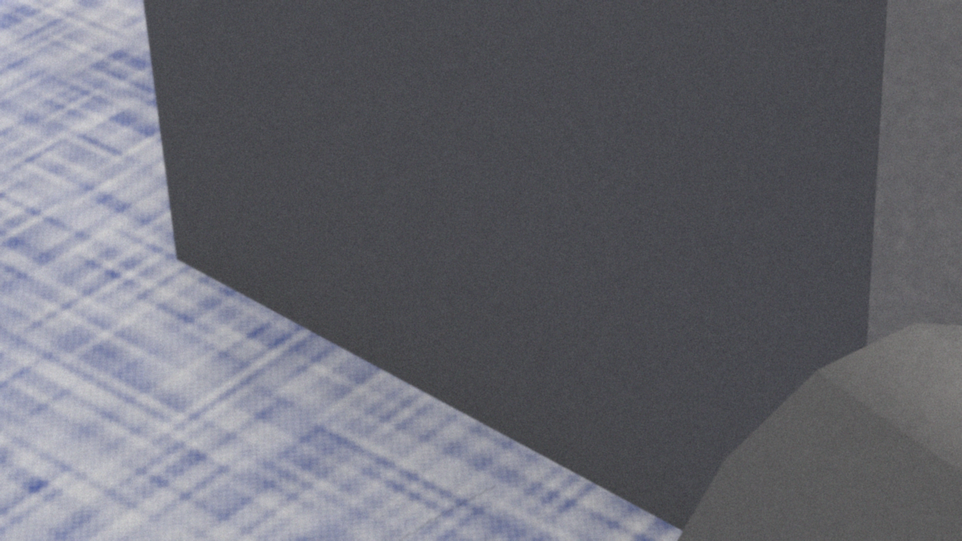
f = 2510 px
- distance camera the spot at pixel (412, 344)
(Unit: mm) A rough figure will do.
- Around 724 millimetres.
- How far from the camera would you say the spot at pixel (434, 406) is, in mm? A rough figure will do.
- It's roughly 725 millimetres from the lens.
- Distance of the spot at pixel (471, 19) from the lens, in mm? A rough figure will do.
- I'd say 641 millimetres.
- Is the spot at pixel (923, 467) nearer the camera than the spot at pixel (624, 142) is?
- yes
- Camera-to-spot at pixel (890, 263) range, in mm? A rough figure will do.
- Its depth is about 588 millimetres.
